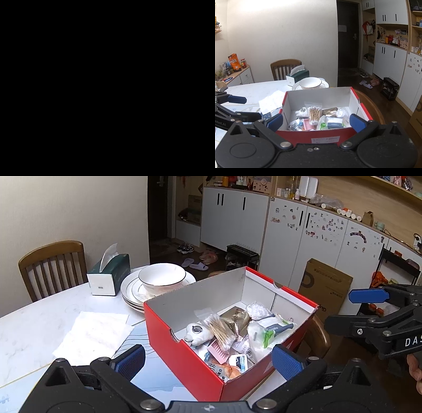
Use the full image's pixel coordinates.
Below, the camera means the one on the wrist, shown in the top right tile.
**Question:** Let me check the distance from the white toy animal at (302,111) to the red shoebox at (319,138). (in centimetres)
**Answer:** 14.7 cm.

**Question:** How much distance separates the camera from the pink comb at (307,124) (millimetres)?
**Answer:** 353 mm.

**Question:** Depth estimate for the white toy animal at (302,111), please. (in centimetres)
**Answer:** 37.9 cm.

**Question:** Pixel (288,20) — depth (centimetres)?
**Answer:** 111.3 cm.

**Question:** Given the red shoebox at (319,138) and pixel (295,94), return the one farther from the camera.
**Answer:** Pixel (295,94).

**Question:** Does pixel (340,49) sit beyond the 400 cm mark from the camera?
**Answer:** No.

